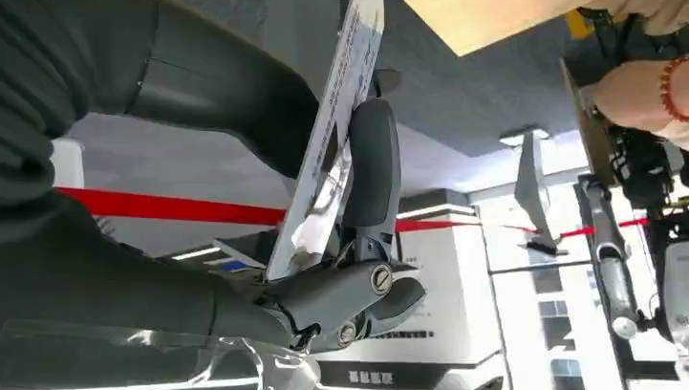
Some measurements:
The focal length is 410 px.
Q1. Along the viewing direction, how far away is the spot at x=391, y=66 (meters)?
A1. 2.23 m

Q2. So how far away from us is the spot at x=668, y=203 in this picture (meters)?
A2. 1.57 m

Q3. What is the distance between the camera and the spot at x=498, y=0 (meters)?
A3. 0.47 m

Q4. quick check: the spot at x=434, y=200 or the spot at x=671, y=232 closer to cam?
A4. The spot at x=671, y=232

